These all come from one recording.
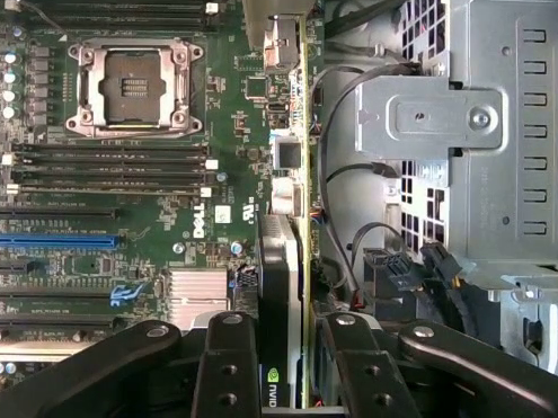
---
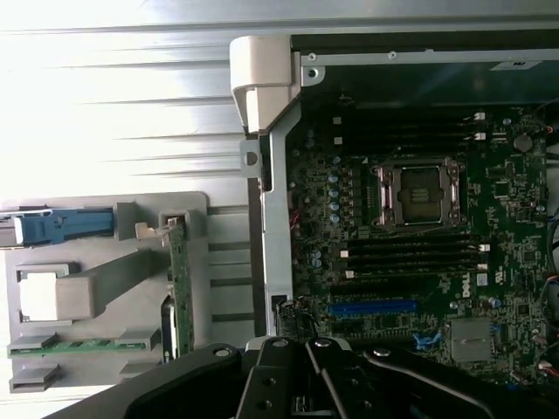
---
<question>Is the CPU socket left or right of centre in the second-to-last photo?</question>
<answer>Left.</answer>
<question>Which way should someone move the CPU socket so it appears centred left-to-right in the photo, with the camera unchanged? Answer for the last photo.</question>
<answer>Left.</answer>
